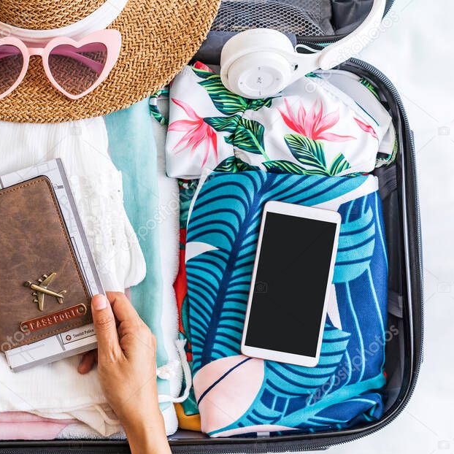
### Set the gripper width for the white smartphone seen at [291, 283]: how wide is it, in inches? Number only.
2.8

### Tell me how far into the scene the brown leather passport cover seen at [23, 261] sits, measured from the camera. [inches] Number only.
24.2

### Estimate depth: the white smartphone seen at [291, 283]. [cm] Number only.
64.3

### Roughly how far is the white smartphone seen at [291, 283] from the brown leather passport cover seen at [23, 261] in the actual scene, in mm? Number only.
252

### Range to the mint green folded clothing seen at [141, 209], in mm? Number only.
642

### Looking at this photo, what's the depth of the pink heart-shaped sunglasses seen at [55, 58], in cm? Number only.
63.7

